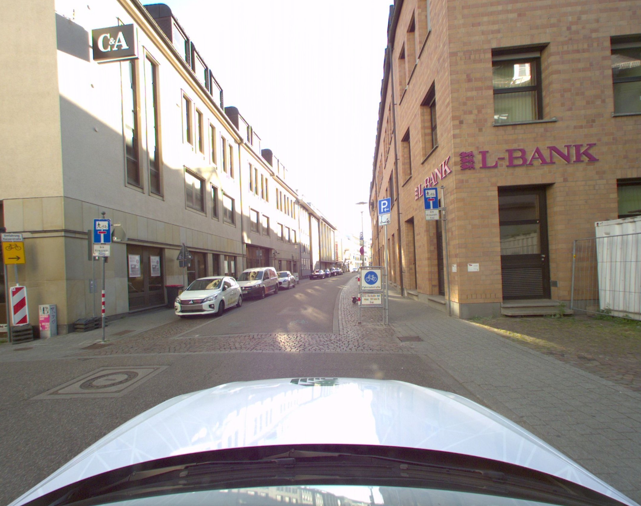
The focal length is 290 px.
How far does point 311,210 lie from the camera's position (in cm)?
5109

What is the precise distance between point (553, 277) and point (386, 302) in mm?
5791

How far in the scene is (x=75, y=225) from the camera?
28.4 ft

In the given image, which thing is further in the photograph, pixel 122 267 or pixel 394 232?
pixel 394 232

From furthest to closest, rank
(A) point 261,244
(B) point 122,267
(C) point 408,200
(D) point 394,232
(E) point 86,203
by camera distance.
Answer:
1. (A) point 261,244
2. (D) point 394,232
3. (C) point 408,200
4. (B) point 122,267
5. (E) point 86,203

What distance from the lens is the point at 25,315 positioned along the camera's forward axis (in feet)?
25.4

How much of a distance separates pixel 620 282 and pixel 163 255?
1544cm

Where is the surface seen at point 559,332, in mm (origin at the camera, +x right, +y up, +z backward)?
(4964, -1640, -6176)

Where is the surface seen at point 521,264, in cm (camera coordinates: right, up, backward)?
(568, -34, -844)

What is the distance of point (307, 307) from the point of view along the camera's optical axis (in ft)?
37.8

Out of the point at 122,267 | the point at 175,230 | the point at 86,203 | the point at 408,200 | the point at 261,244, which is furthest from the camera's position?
the point at 261,244

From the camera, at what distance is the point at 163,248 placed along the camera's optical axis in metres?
13.1

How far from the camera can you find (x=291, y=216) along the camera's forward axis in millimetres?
40283

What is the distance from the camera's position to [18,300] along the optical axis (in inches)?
302

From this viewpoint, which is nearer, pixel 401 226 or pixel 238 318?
pixel 238 318

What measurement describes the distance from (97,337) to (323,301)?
830 cm

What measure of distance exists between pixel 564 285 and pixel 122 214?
14.3 meters

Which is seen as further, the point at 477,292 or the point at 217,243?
the point at 217,243

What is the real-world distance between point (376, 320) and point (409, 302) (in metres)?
3.99

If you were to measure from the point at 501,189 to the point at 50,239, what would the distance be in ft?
42.9

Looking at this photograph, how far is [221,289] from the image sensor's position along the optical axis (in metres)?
11.0

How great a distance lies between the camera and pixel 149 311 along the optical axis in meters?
11.7

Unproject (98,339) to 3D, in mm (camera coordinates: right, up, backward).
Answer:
(-5831, -2251, -7329)
